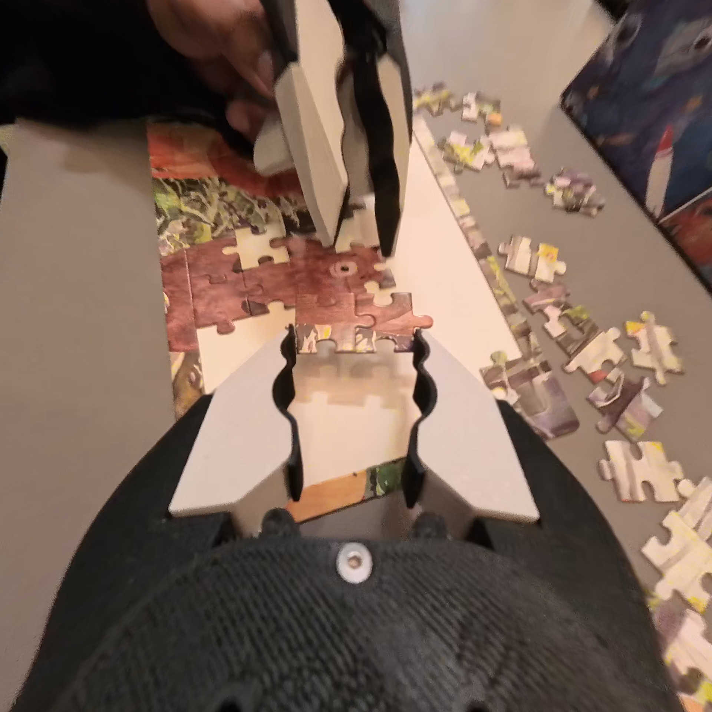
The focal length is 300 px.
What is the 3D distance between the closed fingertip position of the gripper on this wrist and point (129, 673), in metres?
0.130

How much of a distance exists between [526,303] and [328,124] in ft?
0.519

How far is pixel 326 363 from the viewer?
6.83 inches

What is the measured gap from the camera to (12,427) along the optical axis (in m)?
0.148

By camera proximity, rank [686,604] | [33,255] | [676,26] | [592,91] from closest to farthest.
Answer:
[686,604] → [33,255] → [676,26] → [592,91]

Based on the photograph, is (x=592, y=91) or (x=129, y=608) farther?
(x=592, y=91)

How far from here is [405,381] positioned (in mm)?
173

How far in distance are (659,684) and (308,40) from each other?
0.193 metres

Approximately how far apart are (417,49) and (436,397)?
1.210 feet

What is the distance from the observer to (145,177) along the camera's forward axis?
0.686 feet

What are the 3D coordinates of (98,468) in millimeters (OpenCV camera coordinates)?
(-125, 55, 145)

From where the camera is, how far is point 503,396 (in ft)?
0.574

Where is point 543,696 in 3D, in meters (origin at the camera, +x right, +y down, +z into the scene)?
(0.024, 0.043, 0.038)

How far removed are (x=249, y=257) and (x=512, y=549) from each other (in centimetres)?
19.7

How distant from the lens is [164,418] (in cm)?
15.6

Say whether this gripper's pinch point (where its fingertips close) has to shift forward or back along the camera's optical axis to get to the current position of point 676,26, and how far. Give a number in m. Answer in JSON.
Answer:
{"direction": "forward", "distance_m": 0.055}

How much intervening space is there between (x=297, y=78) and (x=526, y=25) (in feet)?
1.253

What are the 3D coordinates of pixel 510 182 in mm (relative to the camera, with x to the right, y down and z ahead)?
(122, -138, 237)

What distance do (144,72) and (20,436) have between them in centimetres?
25.2

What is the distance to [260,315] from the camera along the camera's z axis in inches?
7.11

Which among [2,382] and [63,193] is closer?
[2,382]

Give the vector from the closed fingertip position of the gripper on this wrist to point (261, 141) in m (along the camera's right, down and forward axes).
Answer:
(-0.049, -0.095, 0.000)

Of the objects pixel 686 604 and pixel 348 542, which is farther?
pixel 686 604

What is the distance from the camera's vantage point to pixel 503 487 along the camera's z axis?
0.216 feet

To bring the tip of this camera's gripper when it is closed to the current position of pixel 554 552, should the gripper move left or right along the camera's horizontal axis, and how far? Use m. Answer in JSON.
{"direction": "right", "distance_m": 0.037}

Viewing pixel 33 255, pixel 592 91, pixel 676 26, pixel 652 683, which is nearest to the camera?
pixel 652 683

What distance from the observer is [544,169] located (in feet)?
0.803
